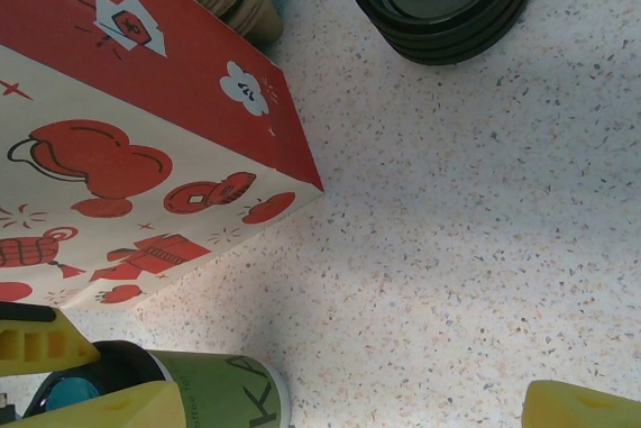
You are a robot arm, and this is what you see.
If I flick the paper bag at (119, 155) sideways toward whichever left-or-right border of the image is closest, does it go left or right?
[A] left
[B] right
A
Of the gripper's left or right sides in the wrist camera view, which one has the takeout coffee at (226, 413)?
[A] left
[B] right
A
